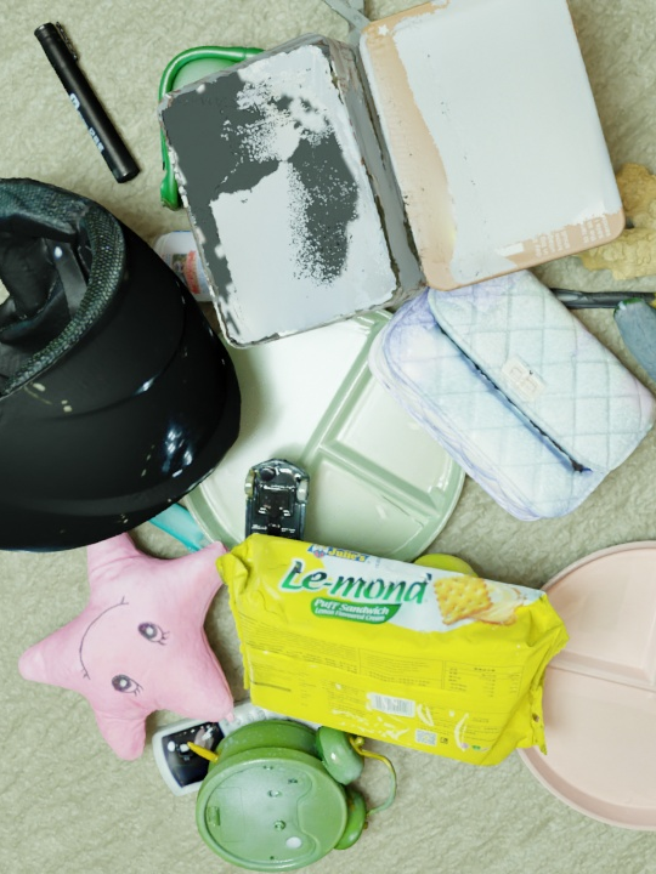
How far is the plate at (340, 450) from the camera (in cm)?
86.3
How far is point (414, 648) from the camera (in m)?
0.771
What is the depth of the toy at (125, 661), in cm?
87.2
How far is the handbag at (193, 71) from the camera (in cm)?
82.0
